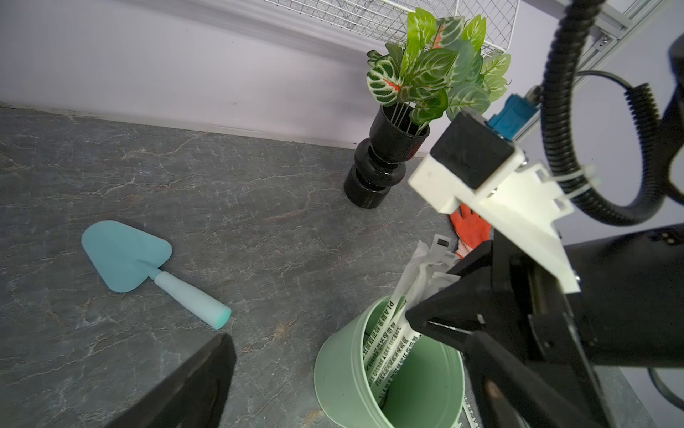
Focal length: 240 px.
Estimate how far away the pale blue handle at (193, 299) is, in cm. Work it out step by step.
True size: about 10.7 cm
Endpoints: (157, 275), (227, 321)
Size in the image = sqrt((227 - 157)^2 + (321 - 275)^2) = 84 px
Depth = focal length * true size / size in the image = 240 * 10.7 / 84 = 30.6 cm
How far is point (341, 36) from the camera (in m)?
0.433
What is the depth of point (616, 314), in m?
0.100
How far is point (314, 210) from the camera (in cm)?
45.8
